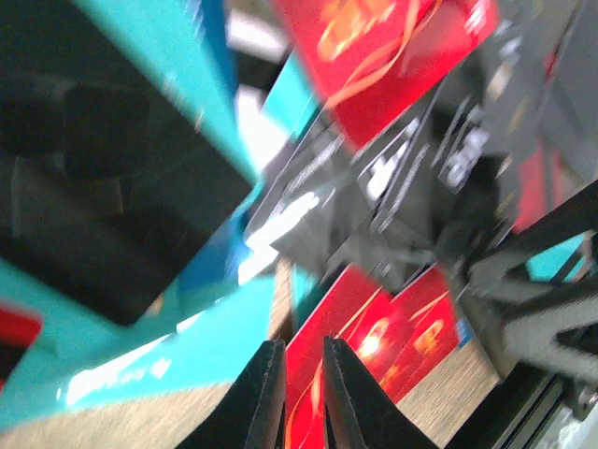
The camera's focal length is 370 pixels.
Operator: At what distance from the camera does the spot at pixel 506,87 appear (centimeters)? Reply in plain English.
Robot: From where the picture was taken, the spot at pixel 506,87 is about 15.8 cm away.
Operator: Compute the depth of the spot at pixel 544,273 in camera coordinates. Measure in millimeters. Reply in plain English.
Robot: The depth of the spot at pixel 544,273 is 221 mm.
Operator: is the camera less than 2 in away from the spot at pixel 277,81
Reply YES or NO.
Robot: NO.
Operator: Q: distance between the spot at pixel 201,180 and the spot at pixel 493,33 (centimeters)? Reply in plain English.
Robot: Measured point to point, the spot at pixel 201,180 and the spot at pixel 493,33 are 13.1 cm apart.
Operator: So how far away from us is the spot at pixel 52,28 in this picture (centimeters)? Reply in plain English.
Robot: Seen from the camera, the spot at pixel 52,28 lies at a depth of 7.5 cm.
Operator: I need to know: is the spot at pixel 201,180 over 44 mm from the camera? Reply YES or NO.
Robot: YES.
